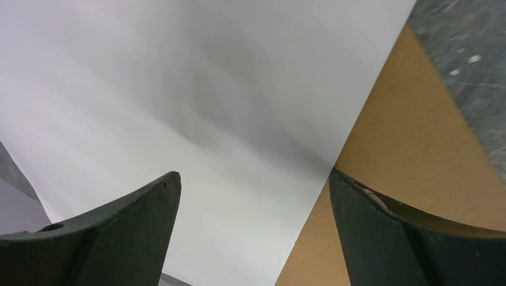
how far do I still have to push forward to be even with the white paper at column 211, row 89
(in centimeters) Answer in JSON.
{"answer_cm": 3.6}

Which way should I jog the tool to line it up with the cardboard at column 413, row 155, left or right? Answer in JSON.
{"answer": "right"}

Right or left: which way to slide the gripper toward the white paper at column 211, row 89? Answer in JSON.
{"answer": "left"}

